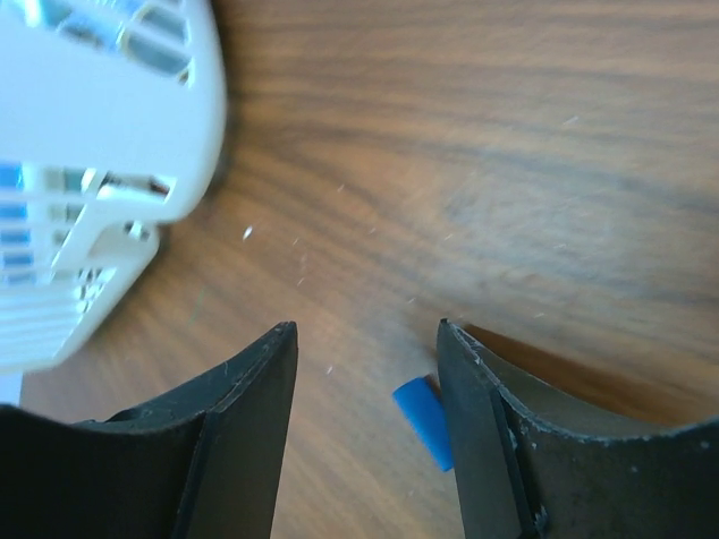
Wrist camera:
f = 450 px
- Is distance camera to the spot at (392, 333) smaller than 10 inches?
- yes
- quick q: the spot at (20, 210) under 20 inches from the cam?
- yes
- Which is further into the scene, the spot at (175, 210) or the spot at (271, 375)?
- The spot at (175, 210) is deeper.
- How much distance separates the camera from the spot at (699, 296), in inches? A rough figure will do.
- Maybe 4 inches.
